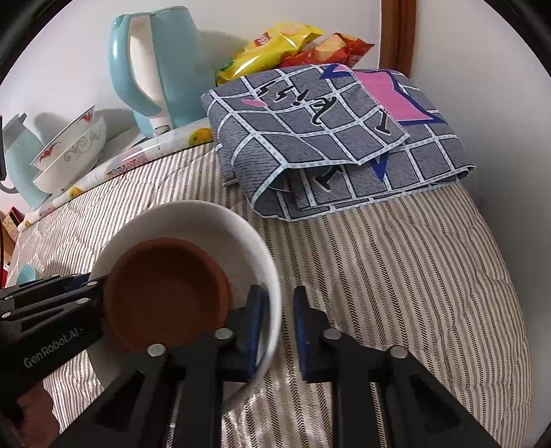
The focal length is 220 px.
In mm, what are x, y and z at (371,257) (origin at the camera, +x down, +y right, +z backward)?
(25, 73, -153)

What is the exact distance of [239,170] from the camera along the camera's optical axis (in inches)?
5.94

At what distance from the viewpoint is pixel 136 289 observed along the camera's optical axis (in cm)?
10.1

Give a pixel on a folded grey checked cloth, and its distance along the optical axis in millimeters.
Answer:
(329, 136), 185 millimeters

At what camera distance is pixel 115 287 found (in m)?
0.09

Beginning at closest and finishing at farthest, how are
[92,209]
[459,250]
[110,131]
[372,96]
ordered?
1. [459,250]
2. [372,96]
3. [92,209]
4. [110,131]

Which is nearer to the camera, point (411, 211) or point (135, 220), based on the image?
point (135, 220)

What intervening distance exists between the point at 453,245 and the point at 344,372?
0.17m

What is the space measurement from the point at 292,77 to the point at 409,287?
23.1 cm

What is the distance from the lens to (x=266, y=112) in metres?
0.19

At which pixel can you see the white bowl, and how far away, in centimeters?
(189, 218), 12.2 centimeters

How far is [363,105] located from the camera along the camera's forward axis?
19.3cm

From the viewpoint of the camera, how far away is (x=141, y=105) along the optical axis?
19.8 centimetres

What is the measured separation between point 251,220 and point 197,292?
0.283 ft

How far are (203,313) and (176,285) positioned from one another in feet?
0.07

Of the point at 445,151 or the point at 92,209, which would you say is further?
the point at 92,209

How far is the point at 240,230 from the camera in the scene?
0.358 ft

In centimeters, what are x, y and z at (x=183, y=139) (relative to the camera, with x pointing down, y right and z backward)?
(-10.8, -11.6, -24.3)

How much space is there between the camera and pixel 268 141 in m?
0.14
